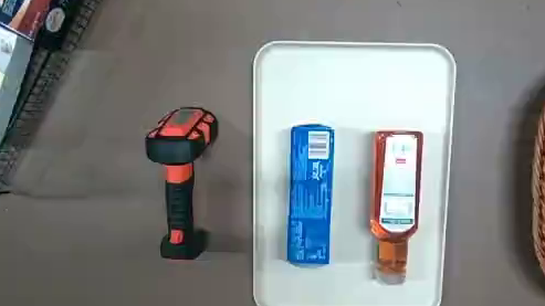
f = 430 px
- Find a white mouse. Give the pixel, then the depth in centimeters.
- Not visible
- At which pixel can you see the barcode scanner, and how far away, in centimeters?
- <181, 183>, 52cm
